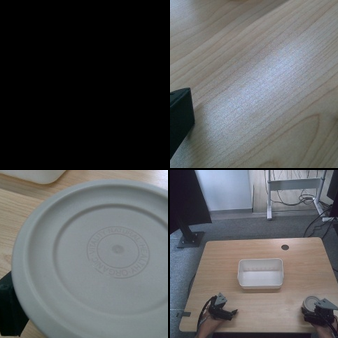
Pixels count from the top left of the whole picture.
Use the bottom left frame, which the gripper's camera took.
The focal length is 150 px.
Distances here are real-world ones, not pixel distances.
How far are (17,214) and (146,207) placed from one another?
16.3cm

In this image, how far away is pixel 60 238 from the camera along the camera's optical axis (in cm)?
8.1

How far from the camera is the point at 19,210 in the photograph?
20.0cm

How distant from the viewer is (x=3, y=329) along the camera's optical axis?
0.232ft

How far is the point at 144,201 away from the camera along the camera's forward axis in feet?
0.28

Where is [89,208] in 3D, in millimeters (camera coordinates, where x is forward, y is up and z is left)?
(88, 27, -4)

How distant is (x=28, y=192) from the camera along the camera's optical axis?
219mm

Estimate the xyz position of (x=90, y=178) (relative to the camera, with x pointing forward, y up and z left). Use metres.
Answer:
(0.231, 0.116, -0.011)

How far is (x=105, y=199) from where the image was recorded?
89 mm

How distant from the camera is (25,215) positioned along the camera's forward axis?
193 millimetres

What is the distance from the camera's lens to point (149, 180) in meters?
0.22

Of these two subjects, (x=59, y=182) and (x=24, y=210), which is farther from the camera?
(x=59, y=182)

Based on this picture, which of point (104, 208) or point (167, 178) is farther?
point (167, 178)

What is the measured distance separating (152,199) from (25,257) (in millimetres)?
76

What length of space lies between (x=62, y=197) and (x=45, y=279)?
0.155 feet

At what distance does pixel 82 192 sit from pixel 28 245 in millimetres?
44
